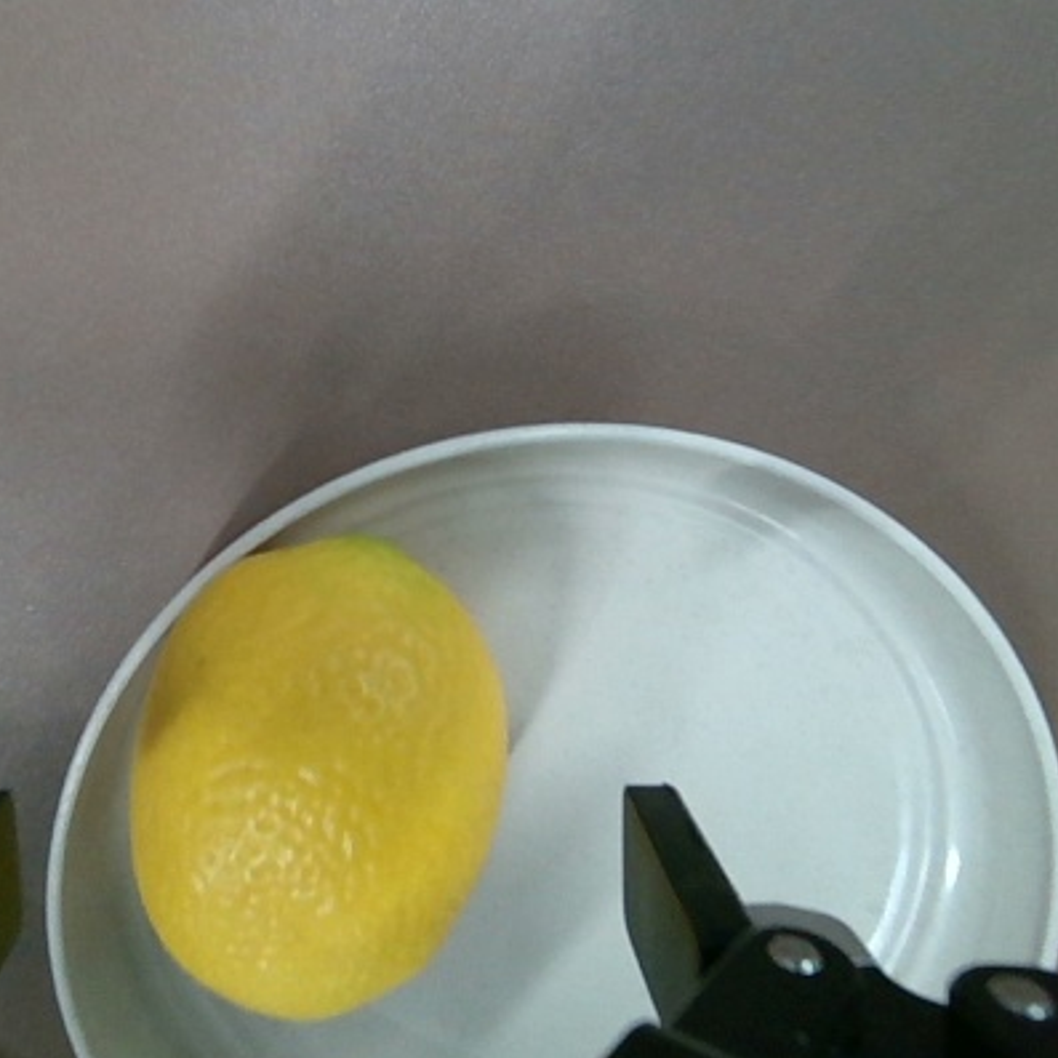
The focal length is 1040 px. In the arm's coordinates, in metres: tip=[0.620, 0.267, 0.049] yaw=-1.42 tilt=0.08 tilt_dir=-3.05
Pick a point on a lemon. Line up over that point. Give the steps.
Lemon: pixel (318, 779)
Where the gripper would land: (321, 803)
Offset right in the image ≈ 0.000 m
Offset up in the image ≈ 0.005 m
Image right, in the arm's axes = (cos(yaw), sin(yaw)) = (cos(-1.42), sin(-1.42)) = (0.150, -0.989)
Image up, in the arm's axes = (-sin(yaw), cos(yaw)) = (0.989, 0.150)
Move = offset right · image right + offset up · image up = 0.000 · (0.150, -0.989) + 0.005 · (0.989, 0.150) = (0.005, 0.001) m
Target = tip + move = (0.620, 0.267) + (0.005, 0.001) = (0.625, 0.268) m
Length of the move = √(0.005² + 0.001²) = 0.005 m
Lined up before the move (within 0.02 m)? 0.005 < 0.02, so yes
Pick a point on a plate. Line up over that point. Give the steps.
Plate: pixel (811, 664)
Where the gripper would land: (321, 803)
Offset right in the image ≈ 0.100 m
Offset up in the image ≈ -0.001 m
Image right, in the arm's axes = (cos(yaw), sin(yaw)) = (cos(-1.42), sin(-1.42)) = (0.150, -0.989)
Image up, in the arm's axes = (-sin(yaw), cos(yaw)) = (0.989, 0.150)
Move = offset right · image right + offset up · image up = 0.100 · (0.150, -0.989) + (-0.001) · (0.989, 0.150) = (0.014, -0.099) m
Target = tip + move = (0.620, 0.267) + (0.014, -0.099) = (0.634, 0.168) m
Length of the move = √(0.014² + (-0.099)²) = 0.100 m
Lined up before the move (within 0.02 m)? 0.100 ≥ 0.02, so no
